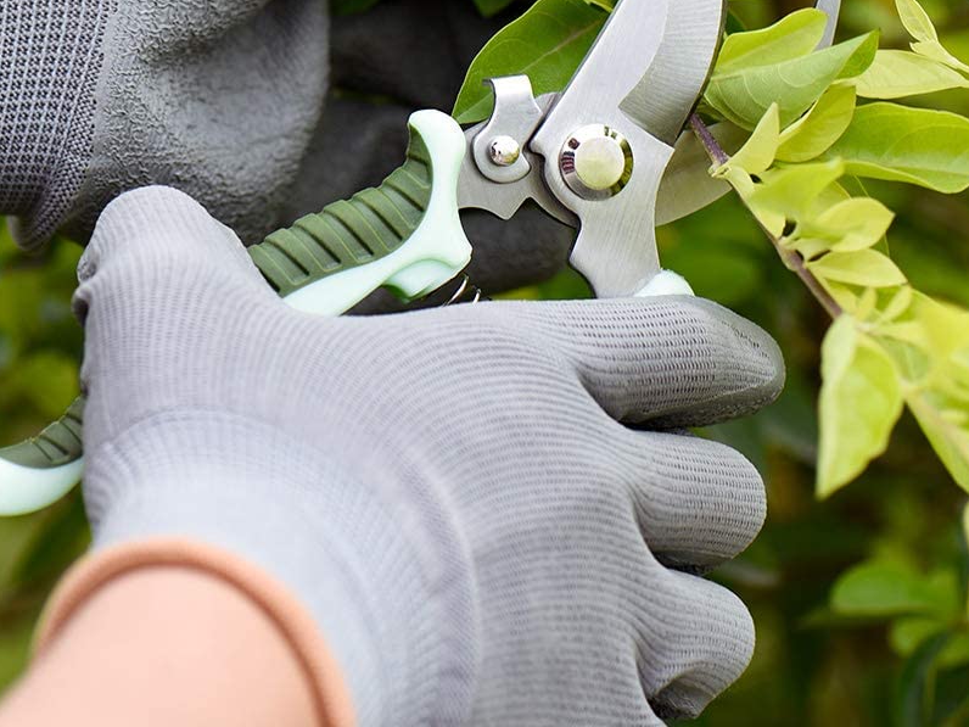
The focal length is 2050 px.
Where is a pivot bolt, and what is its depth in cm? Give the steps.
Pixel: (595, 161)
Edges: (571, 189), (620, 133)
Apparent size = sqrt((620 - 571)^2 + (189 - 133)^2) = 74 px
Physical size ≈ 1.5 cm
Distance = focal length * physical size / apparent size = 2050 * 1.5 / 74 = 41.6 cm
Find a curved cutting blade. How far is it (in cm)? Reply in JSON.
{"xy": [639, 95], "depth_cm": 42.5}
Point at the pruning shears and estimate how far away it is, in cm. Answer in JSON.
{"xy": [492, 173], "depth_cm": 42.5}
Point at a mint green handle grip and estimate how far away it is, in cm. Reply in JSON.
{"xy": [301, 274], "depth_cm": 41.6}
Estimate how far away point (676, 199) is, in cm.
44.4
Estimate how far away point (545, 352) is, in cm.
40.8
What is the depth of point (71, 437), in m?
0.403
